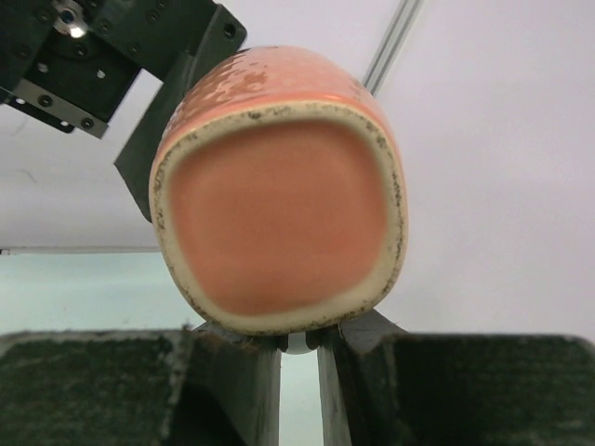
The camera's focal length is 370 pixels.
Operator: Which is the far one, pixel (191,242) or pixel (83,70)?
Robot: Pixel (83,70).
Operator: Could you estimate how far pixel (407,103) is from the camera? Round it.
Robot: 28 inches.
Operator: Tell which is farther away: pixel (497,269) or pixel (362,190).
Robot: Pixel (497,269).
